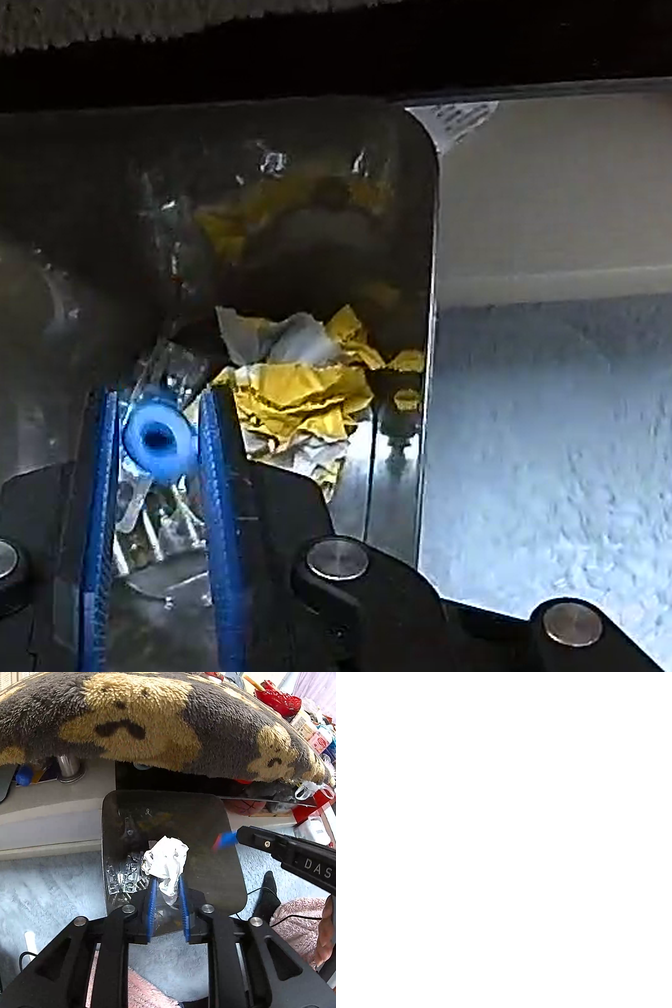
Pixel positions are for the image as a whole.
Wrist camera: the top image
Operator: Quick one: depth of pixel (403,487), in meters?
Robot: 0.194 m
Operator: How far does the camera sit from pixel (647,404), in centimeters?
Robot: 41.4 cm
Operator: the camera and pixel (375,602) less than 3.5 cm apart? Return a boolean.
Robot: false
